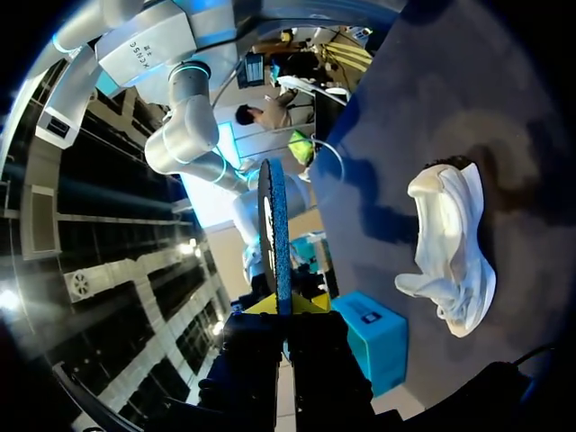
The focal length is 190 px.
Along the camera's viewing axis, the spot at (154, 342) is 3.219 meters out.
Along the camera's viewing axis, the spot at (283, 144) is 2.163 meters out.
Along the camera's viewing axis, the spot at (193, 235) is 6.302 meters out.
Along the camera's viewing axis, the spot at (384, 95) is 0.304 meters out.
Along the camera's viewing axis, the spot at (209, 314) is 6.188 meters out.
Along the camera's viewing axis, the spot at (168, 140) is 0.332 meters out.
